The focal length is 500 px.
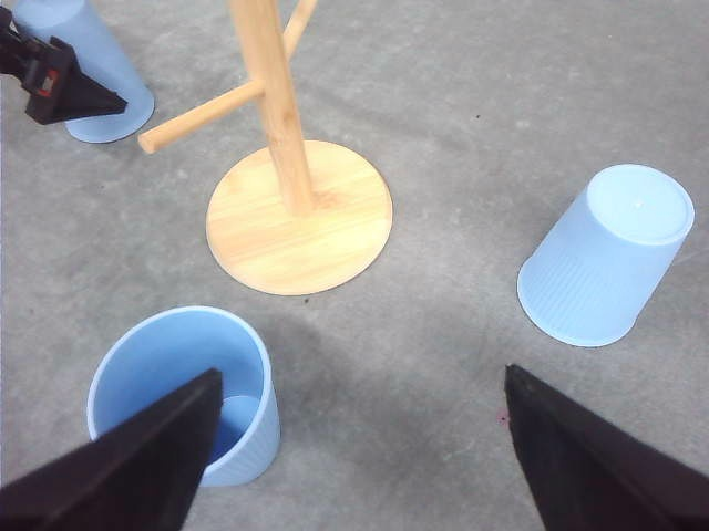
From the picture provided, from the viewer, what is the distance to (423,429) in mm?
322

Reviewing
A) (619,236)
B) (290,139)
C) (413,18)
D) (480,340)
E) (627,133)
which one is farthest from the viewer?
(413,18)

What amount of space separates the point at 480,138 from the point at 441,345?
0.667 ft

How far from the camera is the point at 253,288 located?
370 millimetres

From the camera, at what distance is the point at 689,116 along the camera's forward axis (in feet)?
1.499

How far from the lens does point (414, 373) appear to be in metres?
0.341

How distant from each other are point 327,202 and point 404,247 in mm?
72

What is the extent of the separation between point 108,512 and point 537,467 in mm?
82

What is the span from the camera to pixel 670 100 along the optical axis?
46.9 centimetres

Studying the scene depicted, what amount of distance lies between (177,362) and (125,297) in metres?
0.128

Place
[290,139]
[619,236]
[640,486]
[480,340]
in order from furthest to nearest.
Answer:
1. [480,340]
2. [290,139]
3. [619,236]
4. [640,486]

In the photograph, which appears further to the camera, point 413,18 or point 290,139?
point 413,18

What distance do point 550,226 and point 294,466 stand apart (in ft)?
0.860

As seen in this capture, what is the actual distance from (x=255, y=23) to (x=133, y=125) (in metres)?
0.265

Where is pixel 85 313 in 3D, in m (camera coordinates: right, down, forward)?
(-0.205, 0.037, 0.372)

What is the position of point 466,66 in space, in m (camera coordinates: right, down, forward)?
(0.102, -0.197, 0.501)

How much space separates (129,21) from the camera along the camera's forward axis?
1.833 ft

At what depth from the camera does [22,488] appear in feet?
0.239

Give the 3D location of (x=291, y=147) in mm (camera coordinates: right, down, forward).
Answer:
(-47, -76, 327)

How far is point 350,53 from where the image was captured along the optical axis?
0.518m

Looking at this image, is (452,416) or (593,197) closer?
(593,197)

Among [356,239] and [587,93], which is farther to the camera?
[587,93]

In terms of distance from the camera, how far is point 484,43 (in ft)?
1.703
